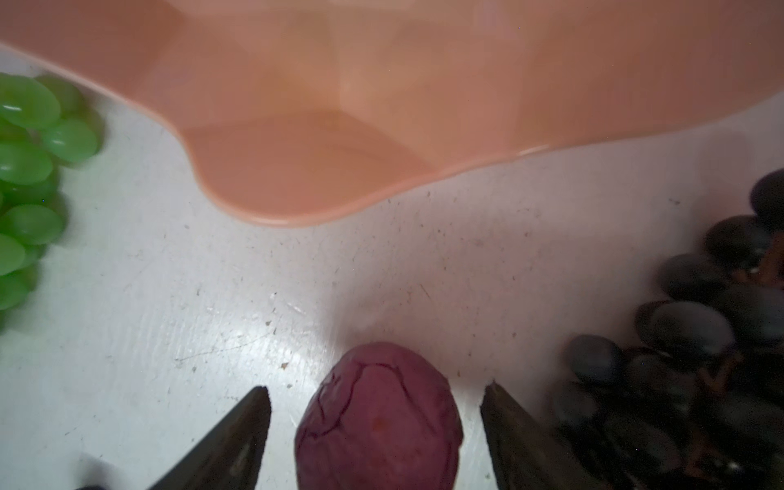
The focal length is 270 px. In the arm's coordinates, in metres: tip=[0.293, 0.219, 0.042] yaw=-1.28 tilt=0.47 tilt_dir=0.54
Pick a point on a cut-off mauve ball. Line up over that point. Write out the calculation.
Cut-off mauve ball: at (379, 431)
Going straight down, the gripper lands at: (374, 400)
Offset right in the image ≈ 0.004 m
Offset up in the image ≈ 0.000 m
Image right, in the arm's axes = (cos(yaw), sin(yaw)) = (cos(-1.28), sin(-1.28)) = (0.287, -0.958)
Image up, in the arm's axes = (-sin(yaw), cos(yaw)) = (0.958, 0.287)
Move = offset right · image right + offset up · image up = 0.004 · (0.287, -0.958) + 0.000 · (0.958, 0.287) = (0.001, -0.004) m
Goal = tip + move = (0.293, 0.219) + (0.001, -0.004) = (0.294, 0.215) m
Length of the move = √(0.001² + (-0.004)²) = 0.004 m
Lined up to begin with (within 0.02 m)? 0.004 < 0.02, so yes
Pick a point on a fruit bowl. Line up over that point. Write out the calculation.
Fruit bowl: at (322, 104)
Going straight down, the gripper lands at: (374, 400)
Offset right in the image ≈ -0.018 m
Offset up in the image ≈ 0.096 m
Image right, in the arm's axes = (cos(yaw), sin(yaw)) = (cos(-1.28), sin(-1.28)) = (0.287, -0.958)
Image up, in the arm's axes = (-sin(yaw), cos(yaw)) = (0.958, 0.287)
Move = offset right · image right + offset up · image up = -0.018 · (0.287, -0.958) + 0.096 · (0.958, 0.287) = (0.087, 0.045) m
Goal = tip + move = (0.293, 0.219) + (0.087, 0.045) = (0.380, 0.264) m
Length of the move = √(0.087² + 0.045²) = 0.098 m
Lined up to begin with (within 0.02 m)? 0.098 ≥ 0.02, so no
